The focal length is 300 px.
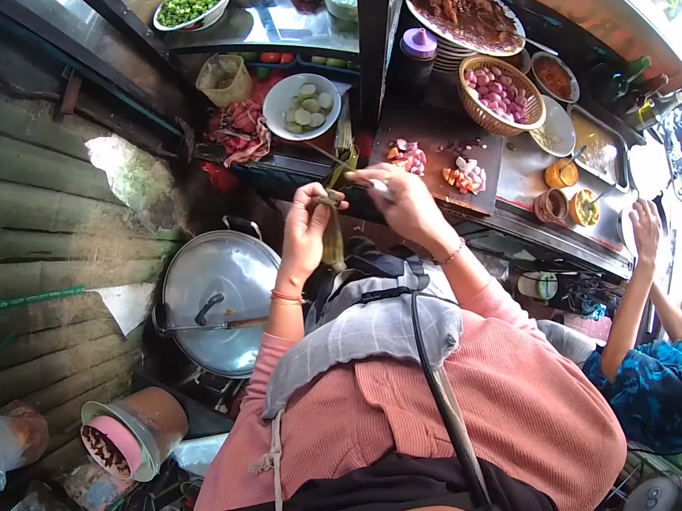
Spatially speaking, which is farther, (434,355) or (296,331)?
(296,331)

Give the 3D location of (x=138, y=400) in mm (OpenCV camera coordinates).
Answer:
(-566, 415, 610)

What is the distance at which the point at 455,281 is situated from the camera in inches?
13.98

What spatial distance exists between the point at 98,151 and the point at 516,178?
85.4cm

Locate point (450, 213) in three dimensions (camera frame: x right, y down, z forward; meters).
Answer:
(0.219, -0.084, 0.555)

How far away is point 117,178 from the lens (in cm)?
45.2

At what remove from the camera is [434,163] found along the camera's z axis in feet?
1.716

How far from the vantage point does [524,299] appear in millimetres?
1338

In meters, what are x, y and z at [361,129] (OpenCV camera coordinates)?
(0.045, -0.260, 0.571)

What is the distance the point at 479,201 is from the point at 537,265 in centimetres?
77.5

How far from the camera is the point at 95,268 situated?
453 millimetres

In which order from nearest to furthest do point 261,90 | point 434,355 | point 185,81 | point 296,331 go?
point 434,355 < point 296,331 < point 185,81 < point 261,90

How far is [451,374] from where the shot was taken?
196mm

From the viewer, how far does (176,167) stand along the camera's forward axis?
0.624m

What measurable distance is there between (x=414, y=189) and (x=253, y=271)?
41.5 centimetres

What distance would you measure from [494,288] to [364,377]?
0.225 meters

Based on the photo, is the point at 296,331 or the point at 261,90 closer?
the point at 296,331

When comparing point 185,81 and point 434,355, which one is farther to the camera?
point 185,81

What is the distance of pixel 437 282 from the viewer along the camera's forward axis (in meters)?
0.482

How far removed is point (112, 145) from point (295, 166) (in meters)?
0.383

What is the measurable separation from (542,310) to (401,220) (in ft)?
4.950

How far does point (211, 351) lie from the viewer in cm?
65.2

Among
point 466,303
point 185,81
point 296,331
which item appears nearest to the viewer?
point 466,303
